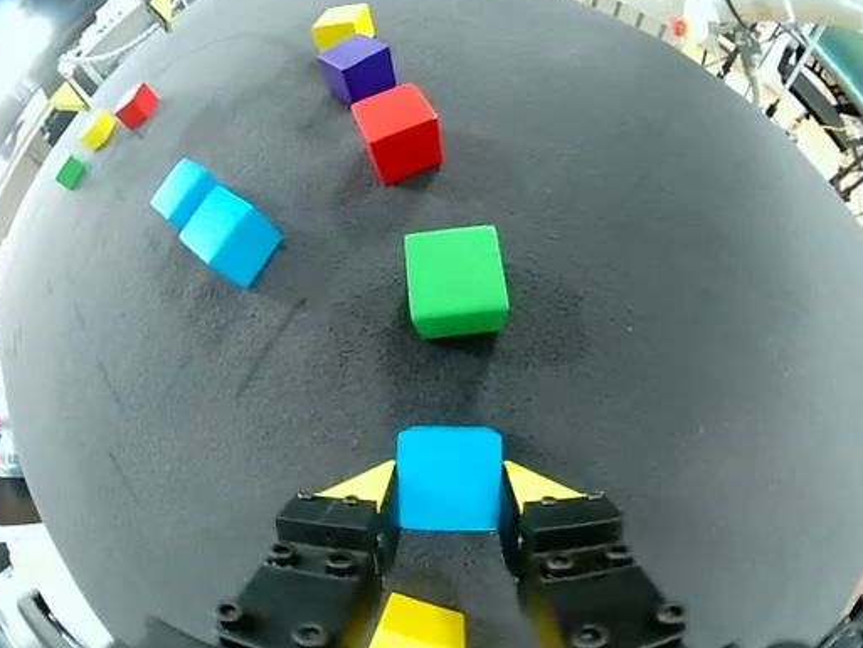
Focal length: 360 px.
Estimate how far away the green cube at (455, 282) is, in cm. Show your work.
Real size ≈ 3.1 cm
Endpoints: (407, 288), (506, 277)
Apparent size = √((506 - 407)² + (288 - 277)²) = 100 px
Depth = focal length × real size / apparent size = 360 × 3.1 / 100 = 11.2 cm
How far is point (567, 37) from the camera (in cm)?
17.9
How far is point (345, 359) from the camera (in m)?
0.13
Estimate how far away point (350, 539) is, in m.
0.07
